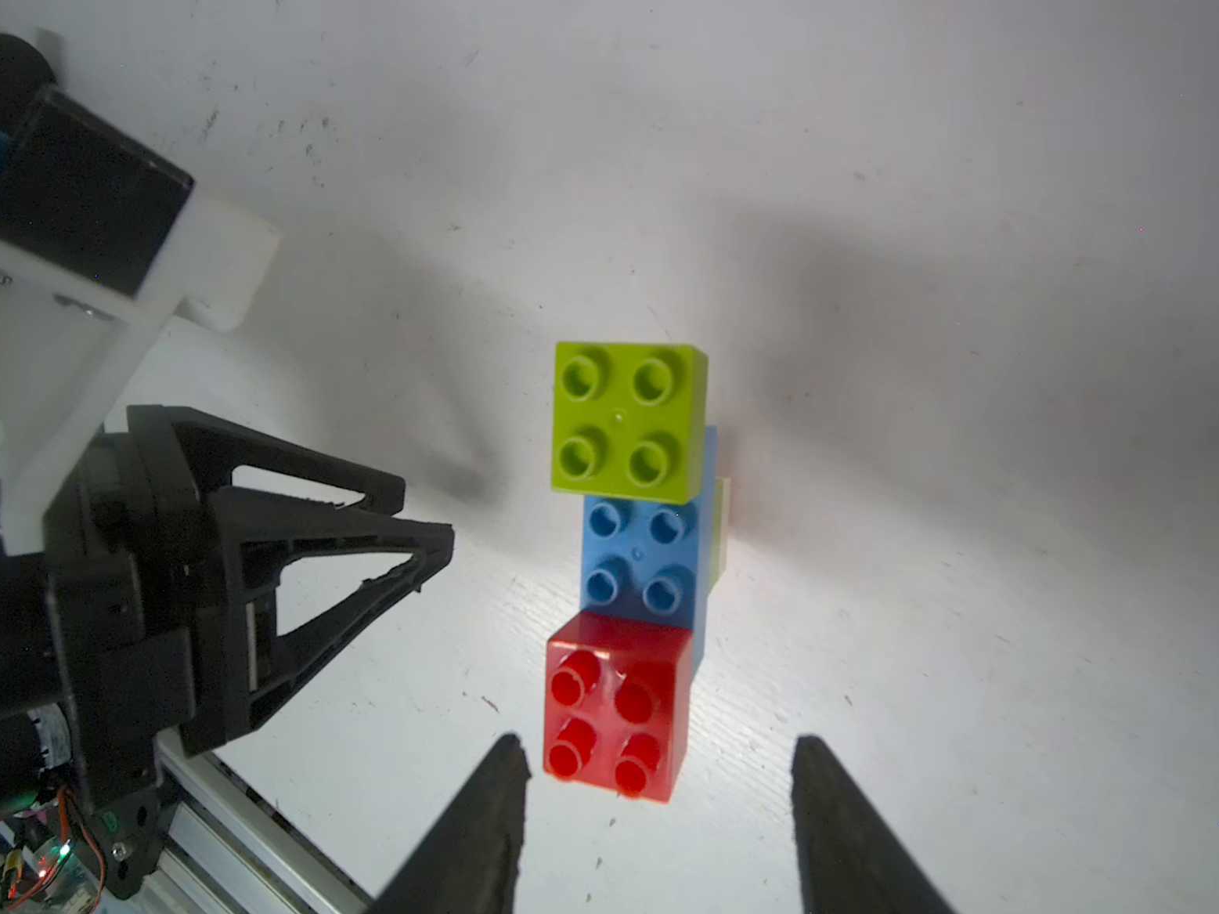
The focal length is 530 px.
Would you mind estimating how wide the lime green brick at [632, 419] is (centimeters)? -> 3.2 cm
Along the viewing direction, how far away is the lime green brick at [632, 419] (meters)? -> 0.107 m
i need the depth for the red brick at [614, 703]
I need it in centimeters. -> 11.0 cm
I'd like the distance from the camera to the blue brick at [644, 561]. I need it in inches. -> 4.9 in
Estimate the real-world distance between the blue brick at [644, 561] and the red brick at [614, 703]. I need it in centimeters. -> 2.9 cm
